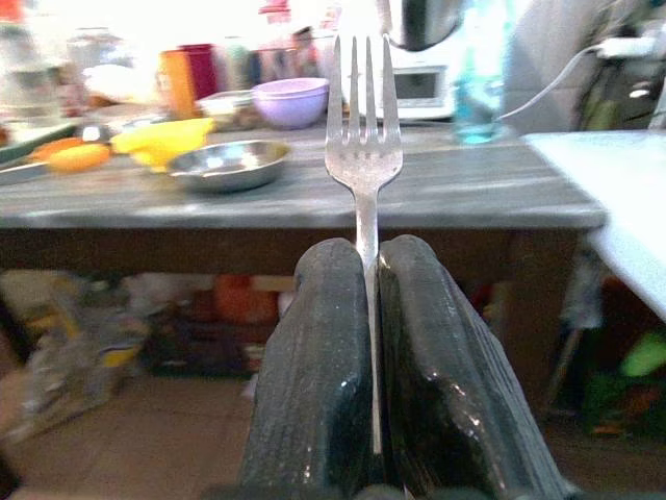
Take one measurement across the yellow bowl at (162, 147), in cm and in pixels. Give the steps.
True size ≈ 11.0 cm
Edges: (122, 153), (206, 141)
Apparent size = sqrt((206 - 122)^2 + (153 - 141)^2) = 85 px
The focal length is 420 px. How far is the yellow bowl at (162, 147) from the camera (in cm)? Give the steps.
Depth = focal length * true size / apparent size = 420 * 11.0 / 85 = 54.4 cm
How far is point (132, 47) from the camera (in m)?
1.034
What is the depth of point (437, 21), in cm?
74.8
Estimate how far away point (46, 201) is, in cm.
52.9
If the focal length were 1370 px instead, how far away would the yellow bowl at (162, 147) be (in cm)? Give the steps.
Depth = focal length * true size / apparent size = 1370 * 11.0 / 85 = 177.3 cm
